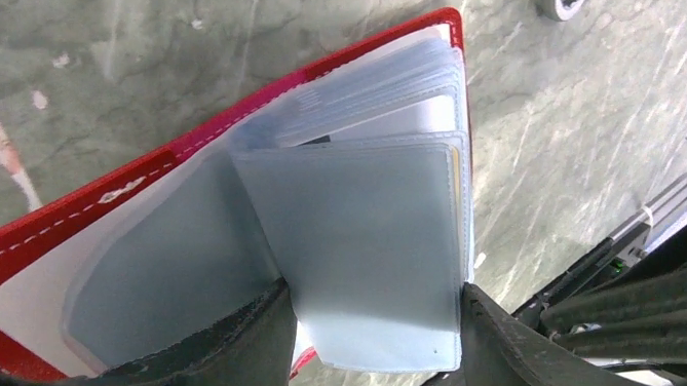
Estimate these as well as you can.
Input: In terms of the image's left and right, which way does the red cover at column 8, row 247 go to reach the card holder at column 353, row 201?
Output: Right
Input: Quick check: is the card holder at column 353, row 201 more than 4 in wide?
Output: No
